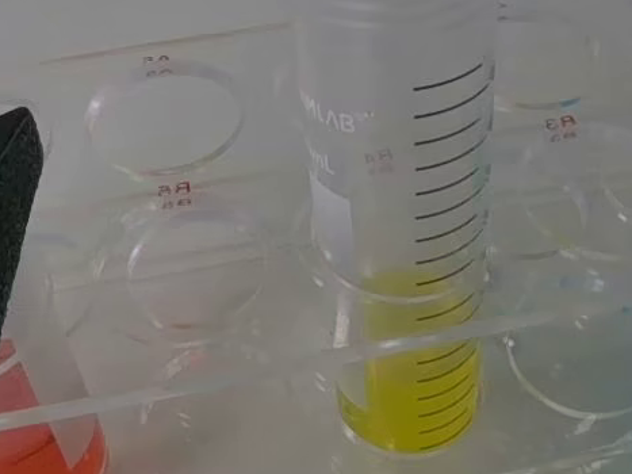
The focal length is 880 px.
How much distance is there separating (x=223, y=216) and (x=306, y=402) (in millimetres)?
61

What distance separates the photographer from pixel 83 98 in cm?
27.8

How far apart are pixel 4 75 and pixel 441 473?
0.189 meters

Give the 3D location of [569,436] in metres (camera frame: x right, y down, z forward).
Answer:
(0.059, 0.046, 0.208)

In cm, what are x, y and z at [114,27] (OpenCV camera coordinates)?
(-7.0, -7.3, 29.8)

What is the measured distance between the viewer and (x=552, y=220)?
0.789ft

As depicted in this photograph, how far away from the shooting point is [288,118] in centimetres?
27.0

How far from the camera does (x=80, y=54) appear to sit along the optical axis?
11.43 inches

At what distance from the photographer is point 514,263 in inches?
9.15

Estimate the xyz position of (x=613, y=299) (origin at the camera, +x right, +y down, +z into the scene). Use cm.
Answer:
(7.5, 1.6, 22.3)

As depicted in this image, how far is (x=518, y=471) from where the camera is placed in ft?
0.670

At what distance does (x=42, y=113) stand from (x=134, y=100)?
2.9 centimetres

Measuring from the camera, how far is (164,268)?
23.3 centimetres

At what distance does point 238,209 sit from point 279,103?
0.150 feet

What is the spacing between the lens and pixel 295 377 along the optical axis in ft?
0.703

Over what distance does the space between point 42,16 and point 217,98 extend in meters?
0.078

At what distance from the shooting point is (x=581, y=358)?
0.710ft

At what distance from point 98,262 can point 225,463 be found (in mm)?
67
